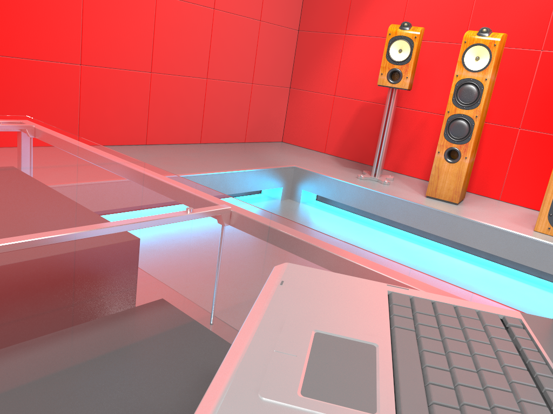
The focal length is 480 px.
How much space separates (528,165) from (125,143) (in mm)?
2704

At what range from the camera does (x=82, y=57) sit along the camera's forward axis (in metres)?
2.88

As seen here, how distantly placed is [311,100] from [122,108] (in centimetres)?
173

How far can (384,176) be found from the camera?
135 inches

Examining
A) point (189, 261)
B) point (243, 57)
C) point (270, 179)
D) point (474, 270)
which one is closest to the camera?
point (189, 261)

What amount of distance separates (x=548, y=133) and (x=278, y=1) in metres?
2.30

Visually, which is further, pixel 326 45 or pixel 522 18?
pixel 326 45

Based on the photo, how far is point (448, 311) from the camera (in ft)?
1.39

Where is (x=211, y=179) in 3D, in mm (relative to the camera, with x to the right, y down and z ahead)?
(-389, -166, 2865)

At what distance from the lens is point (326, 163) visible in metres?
3.77

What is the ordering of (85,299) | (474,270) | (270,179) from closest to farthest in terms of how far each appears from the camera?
(85,299) < (474,270) < (270,179)

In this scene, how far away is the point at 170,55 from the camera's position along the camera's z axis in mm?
3339

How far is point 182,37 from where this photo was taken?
337 cm

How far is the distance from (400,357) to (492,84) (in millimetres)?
2956

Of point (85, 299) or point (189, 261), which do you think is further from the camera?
point (189, 261)

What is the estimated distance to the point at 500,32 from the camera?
3.18 meters

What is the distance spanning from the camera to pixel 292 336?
345mm

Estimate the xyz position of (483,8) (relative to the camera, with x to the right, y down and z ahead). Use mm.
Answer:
(1396, -1341, 3236)

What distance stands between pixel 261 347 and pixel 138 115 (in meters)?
3.19

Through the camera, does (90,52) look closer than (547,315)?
No

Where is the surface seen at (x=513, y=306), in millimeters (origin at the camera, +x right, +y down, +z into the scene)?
(1105, 464, 2229)

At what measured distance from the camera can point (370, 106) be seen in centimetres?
387

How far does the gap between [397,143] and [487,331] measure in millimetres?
3496
